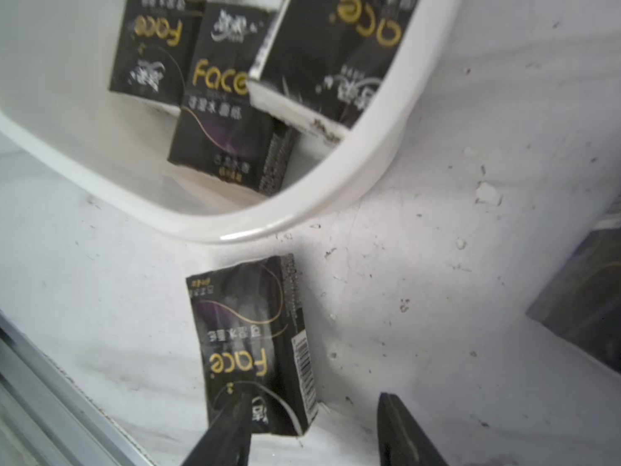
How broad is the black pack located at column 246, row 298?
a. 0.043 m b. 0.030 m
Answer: a. 0.043 m
